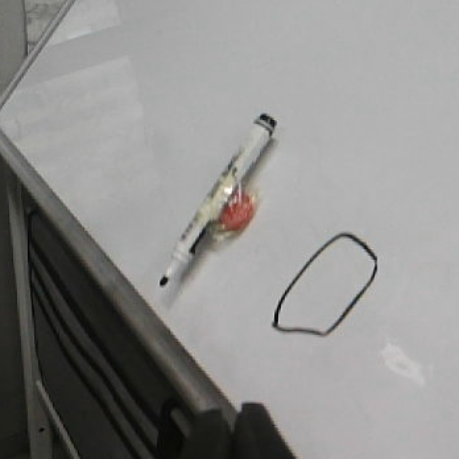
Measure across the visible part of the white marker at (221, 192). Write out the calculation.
Physical size ≈ 13.5 cm
Edges: (161, 285), (271, 117)
Size in the image = √((271 - 161)² + (285 - 117)²) = 201 px
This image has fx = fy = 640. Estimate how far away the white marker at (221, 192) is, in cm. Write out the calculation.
Distance from the camera = focal length · physical size / size in the image = 640 · 13.5 / 201 = 43.0 cm
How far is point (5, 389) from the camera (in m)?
1.270
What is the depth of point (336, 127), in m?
0.417
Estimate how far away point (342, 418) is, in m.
0.340
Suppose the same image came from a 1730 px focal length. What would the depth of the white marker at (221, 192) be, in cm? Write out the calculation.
Distance from the camera = focal length · physical size / size in the image = 1730 · 13.5 / 201 = 116.2 cm
